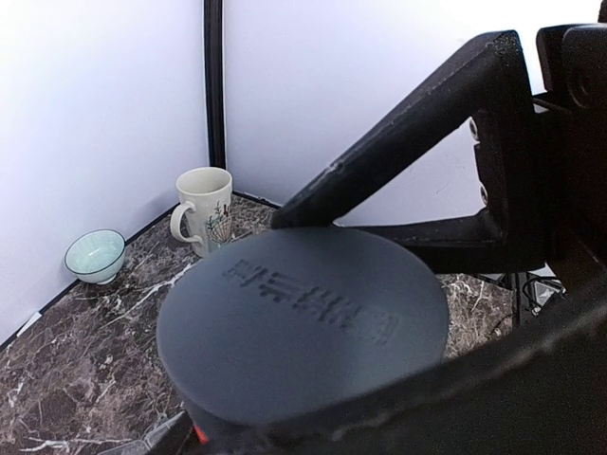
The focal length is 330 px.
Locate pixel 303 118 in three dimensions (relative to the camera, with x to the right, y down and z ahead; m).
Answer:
(0.017, -0.223, 0.637)

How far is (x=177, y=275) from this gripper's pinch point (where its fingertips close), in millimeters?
478

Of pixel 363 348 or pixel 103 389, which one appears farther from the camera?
pixel 103 389

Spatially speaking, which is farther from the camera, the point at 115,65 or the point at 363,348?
the point at 115,65

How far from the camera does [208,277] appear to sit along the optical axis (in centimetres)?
6.2

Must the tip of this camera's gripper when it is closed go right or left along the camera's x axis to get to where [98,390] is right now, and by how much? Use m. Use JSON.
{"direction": "left", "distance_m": 0.265}

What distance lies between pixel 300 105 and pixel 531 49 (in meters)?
0.45

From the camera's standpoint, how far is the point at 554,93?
0.220 feet

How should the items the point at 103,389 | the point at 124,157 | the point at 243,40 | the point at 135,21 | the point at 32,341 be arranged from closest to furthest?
1. the point at 103,389
2. the point at 32,341
3. the point at 135,21
4. the point at 124,157
5. the point at 243,40

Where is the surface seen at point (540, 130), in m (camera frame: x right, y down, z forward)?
(0.061, -0.025, 0.063)

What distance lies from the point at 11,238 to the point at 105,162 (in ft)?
0.71

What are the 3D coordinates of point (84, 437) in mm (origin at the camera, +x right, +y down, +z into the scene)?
(-261, 259, 286)

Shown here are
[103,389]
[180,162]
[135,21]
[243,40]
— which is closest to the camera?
[103,389]

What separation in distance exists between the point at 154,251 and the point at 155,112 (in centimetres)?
27.3

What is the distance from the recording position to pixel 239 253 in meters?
0.07

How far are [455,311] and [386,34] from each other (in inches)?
19.04

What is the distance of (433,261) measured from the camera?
0.274 ft

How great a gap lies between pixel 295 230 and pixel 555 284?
72.6 centimetres

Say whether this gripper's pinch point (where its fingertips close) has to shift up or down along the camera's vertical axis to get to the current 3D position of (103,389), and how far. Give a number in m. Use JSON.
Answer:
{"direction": "down", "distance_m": 0.160}

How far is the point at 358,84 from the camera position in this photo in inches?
21.55

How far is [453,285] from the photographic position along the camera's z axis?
534mm

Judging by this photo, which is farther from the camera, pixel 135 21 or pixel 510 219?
pixel 135 21

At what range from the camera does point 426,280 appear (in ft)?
0.20

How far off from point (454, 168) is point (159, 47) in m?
0.60

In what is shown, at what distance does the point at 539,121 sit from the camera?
6.3 cm

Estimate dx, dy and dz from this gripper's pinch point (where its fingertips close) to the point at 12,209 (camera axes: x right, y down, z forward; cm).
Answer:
(-43.0, -8.2, 26.9)

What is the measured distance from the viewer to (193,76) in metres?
0.63
